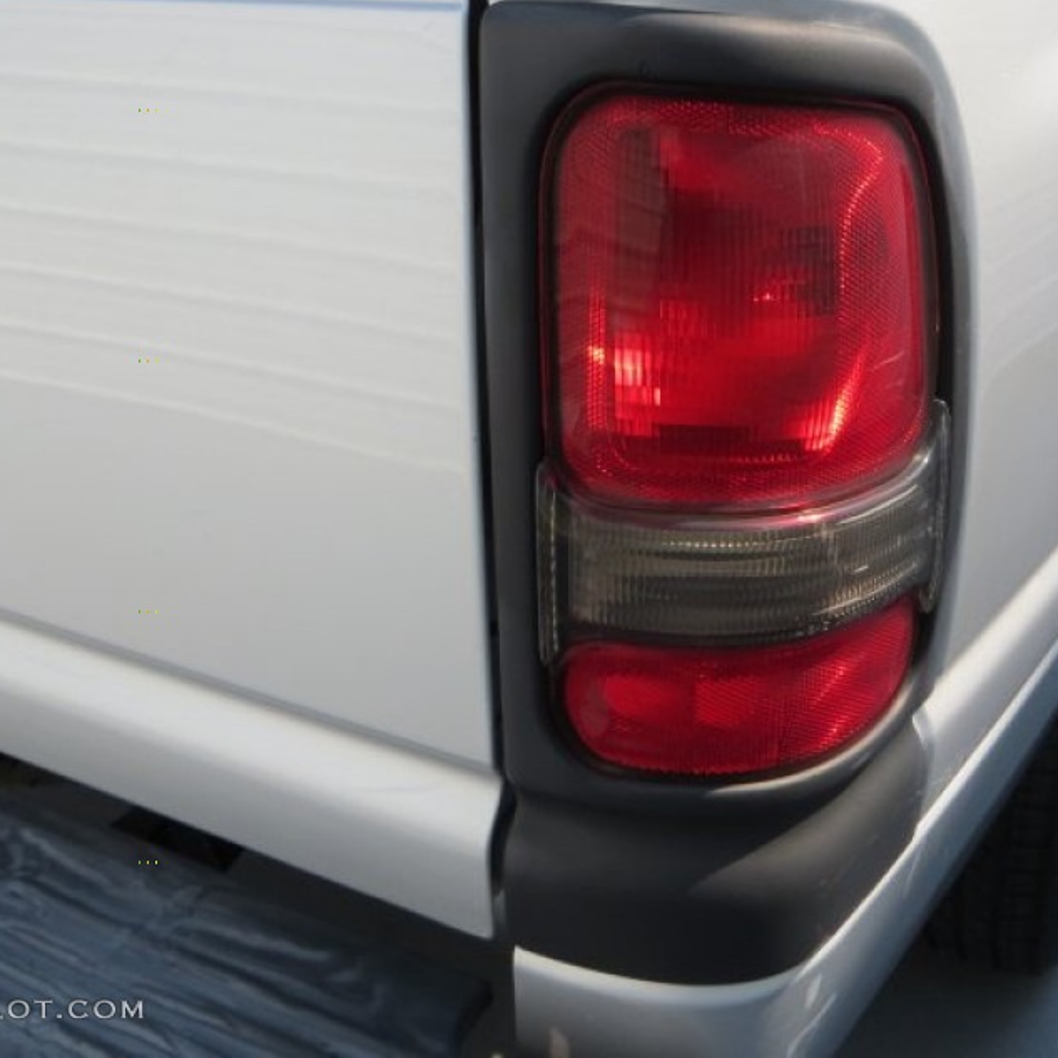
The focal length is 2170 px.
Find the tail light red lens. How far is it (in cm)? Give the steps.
Position in the image: (736, 428)
Opposite edges: (726, 773), (741, 106)
Apparent span = sqrt((741 - 726)^2 + (773 - 106)^2) = 667 px
True span ≈ 42.3 cm
Distance from the camera = focal length * true span / apparent span = 2170 * 42.3 / 667 = 137.6 cm
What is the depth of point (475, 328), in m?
1.363
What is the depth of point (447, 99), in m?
1.335
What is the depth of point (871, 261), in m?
1.363
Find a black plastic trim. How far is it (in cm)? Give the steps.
Position in the image: (575, 811)
Opposite edges: (651, 9), (684, 981)
Apparent span = sqrt((684 - 651)^2 + (981 - 9)^2) = 973 px
True span ≈ 63.2 cm
Distance from the camera = focal length * true span / apparent span = 2170 * 63.2 / 973 = 140.9 cm
